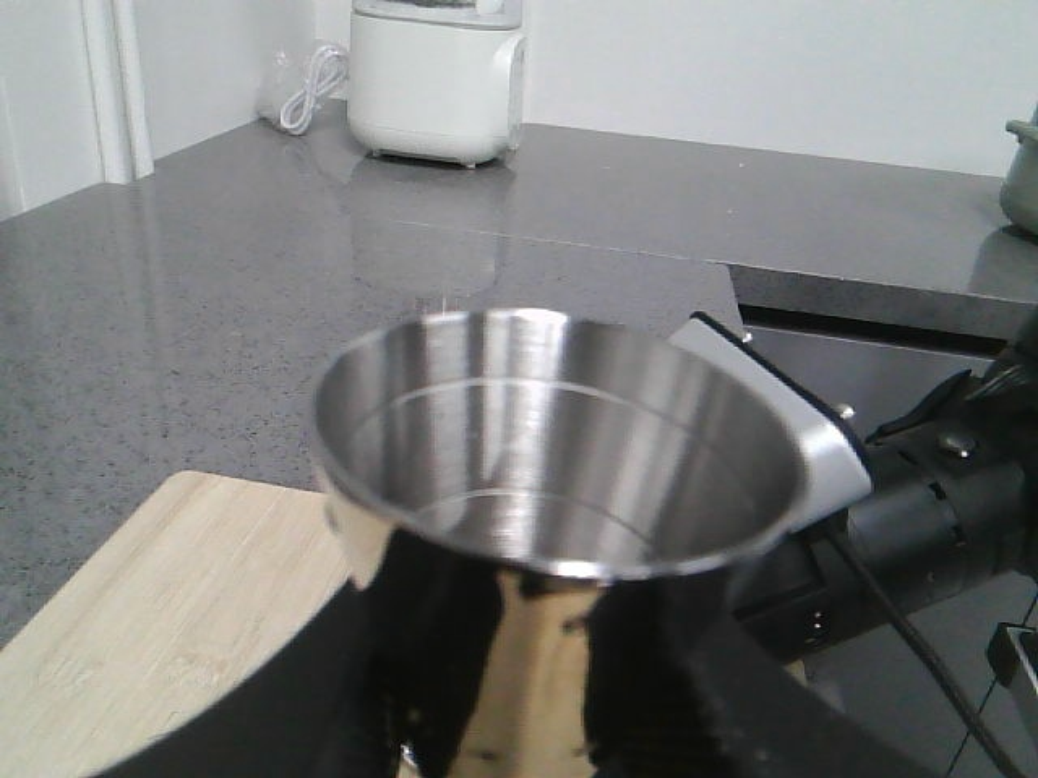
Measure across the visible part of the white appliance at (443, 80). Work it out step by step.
Actual size ≈ 20.4 cm
Endpoints: (350, 77), (520, 84)
Size in the image = sqrt((520 - 350)^2 + (84 - 77)^2) = 170 px
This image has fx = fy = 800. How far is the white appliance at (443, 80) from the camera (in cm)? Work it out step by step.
Distance = focal length * actual size / size in the image = 800 * 20.4 / 170 = 96.0 cm
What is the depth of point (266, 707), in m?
0.068
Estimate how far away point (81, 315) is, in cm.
54.2
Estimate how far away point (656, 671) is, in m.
0.080
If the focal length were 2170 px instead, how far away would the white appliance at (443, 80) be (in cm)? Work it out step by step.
Distance = focal length * actual size / size in the image = 2170 * 20.4 / 170 = 260.4 cm
